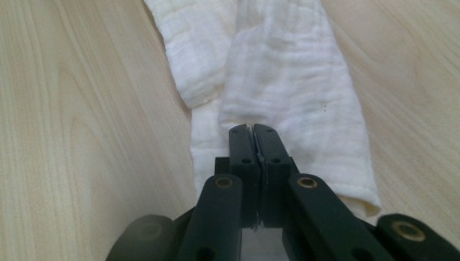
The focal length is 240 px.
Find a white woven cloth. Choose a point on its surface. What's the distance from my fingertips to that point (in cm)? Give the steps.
Where the fingertips would meet: at (248, 144), depth ≈ 11.2 cm
White woven cloth: at (281, 70), depth ≈ 10.1 cm
Forward = object depth - fingertip depth = 10.1 - 11.2 = -1.1 cm
Right of the fingertips ≈ 1.3 cm
Down from the fingertips ≈ -3.2 cm
Distance = √(forward² + right² + down²) = √((-1.1)² + 1.3² + (-3.2)²) = 3.6 cm
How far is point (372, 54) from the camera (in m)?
0.128
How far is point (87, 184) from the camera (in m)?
0.120
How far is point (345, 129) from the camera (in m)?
0.088
